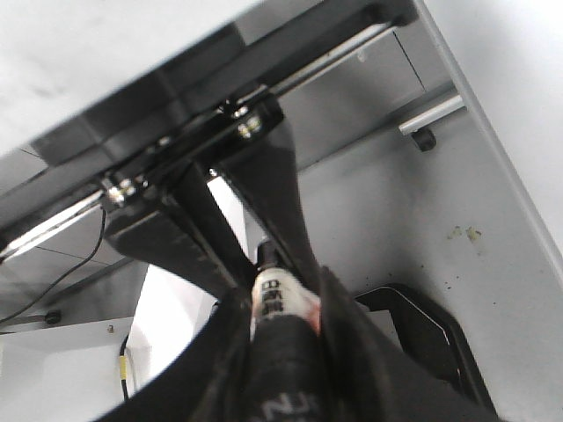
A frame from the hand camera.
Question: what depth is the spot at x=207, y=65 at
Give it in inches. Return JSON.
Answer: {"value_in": 4.3}

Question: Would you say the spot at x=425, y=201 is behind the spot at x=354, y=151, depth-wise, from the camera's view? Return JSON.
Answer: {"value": false}

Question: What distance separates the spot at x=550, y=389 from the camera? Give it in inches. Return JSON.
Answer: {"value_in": 32.5}

